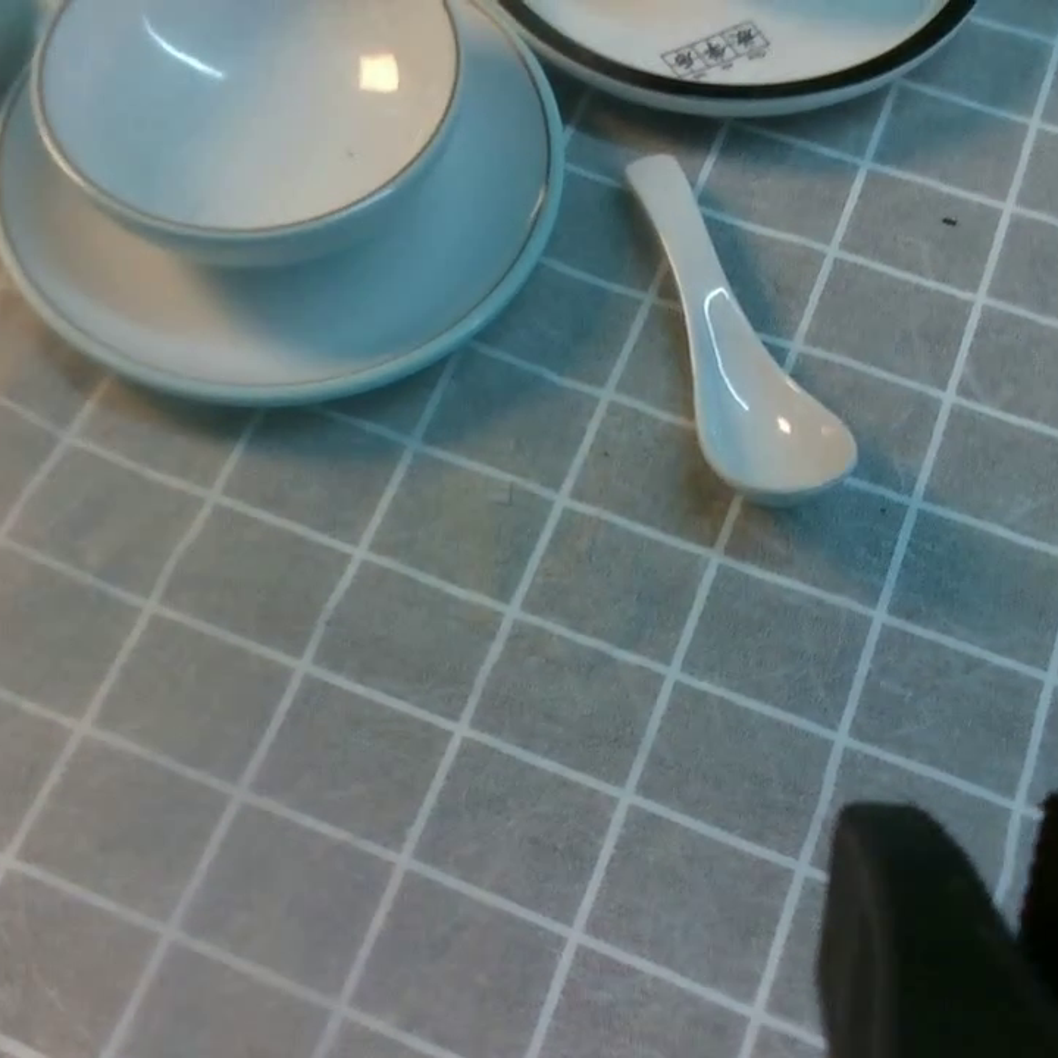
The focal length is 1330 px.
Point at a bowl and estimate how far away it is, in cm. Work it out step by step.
Pixel: (243, 115)
Edge pixels: (40, 132), (447, 132)
Size in the image = 447 - 40 = 407 px
True size ~ 11.8 cm
Distance from the camera = focal length * true size / size in the image = 1330 * 11.8 / 407 = 38.6 cm
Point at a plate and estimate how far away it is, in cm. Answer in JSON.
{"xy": [309, 332], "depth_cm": 41.1}
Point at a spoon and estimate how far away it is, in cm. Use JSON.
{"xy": [772, 435], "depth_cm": 39.1}
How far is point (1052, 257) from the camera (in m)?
0.434
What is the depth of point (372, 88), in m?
0.400
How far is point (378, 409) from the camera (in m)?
0.409
